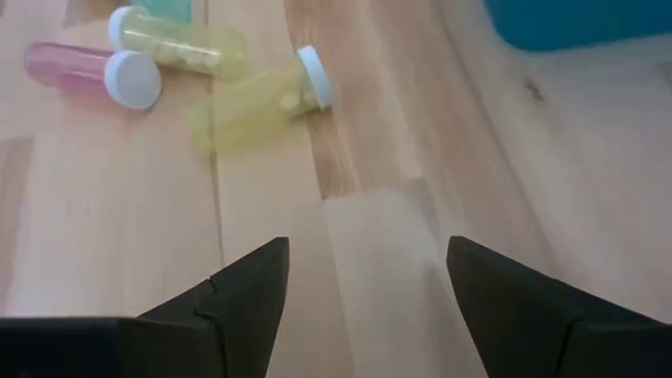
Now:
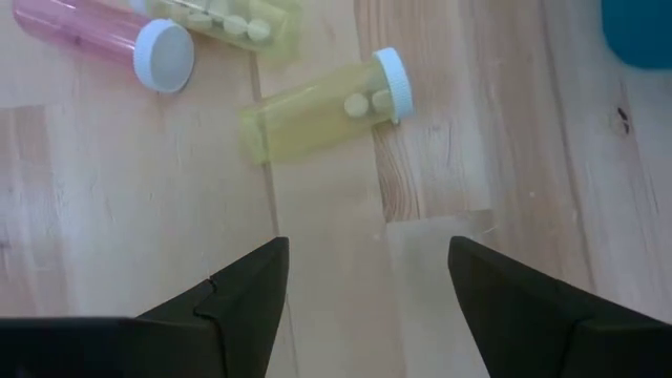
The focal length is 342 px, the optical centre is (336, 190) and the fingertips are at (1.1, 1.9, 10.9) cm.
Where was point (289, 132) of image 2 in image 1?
[233, 127]
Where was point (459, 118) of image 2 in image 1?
[383, 105]
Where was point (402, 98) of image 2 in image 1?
[321, 85]
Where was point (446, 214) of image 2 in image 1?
[381, 187]
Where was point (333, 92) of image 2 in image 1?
[267, 87]
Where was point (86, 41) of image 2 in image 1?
[74, 76]
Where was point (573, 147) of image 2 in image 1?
[494, 118]
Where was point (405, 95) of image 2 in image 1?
[324, 83]
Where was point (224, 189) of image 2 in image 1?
[174, 181]
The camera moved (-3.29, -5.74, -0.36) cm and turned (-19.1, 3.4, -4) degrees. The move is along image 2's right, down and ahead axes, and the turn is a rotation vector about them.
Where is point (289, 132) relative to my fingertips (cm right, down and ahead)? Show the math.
Match in image 1: (233, 127)
Lens distortion: small
With the camera's turn undone = (233, 127) rotated by (19.1, -3.4, 4) degrees = (204, -16)
Disparity in y = -16 - 132 = -148 px
Pixels from centre = -16 - 190 = -206 px
Depth = (focal length * move down - pixels from centre * move ahead) / disparity = (342 * (-5.74) - (-206) * (-0.36)) / (-148) = (-1963.08 - 74.16) / (-148) = -2037.24 / (-148) = 13.8 cm
Right of the camera = (x - centre x) * depth / focal length = (289 - 336) * 13.8 / 342 = -1.9 cm
Down from the camera = (y - centre y) * depth / focal length = (132 - 190) * 13.8 / 342 = -2.3 cm
Offset = (right, down, depth) - fingertips = (-1.9, -2.3, 13.8) - (1.1, 1.9, 10.9) = (-3.0, -4.2, 2.9) cm
Would the fingertips close on that exact spot? no
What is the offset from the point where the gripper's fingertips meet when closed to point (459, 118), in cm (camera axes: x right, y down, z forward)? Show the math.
Match in image 1: (383, 105)
Lens distortion: small
With the camera's turn undone = (383, 105) rotated by (19.1, -3.4, 4) degrees = (379, -28)
Disparity in y = -28 - 118 = -146 px
Pixels from centre = -28 - 190 = -218 px
Depth = (focal length * move down - pixels from centre * move ahead) / disparity = (342 * (-5.74) - (-218) * (-0.36)) / (-146) = (-1963.08 - 78.48) / (-146) = -2041.56 / (-146) = 14.0 cm
Right of the camera = (x - centre x) * depth / focal length = (459 - 336) * 14.0 / 342 = 5.0 cm
Down from the camera = (y - centre y) * depth / focal length = (118 - 190) * 14.0 / 342 = -2.9 cm
Offset = (right, down, depth) - fingertips = (5.0, -2.9, 14.0) - (1.1, 1.9, 10.9) = (3.9, -4.8, 3.1) cm
Would the fingertips close on that exact spot? no
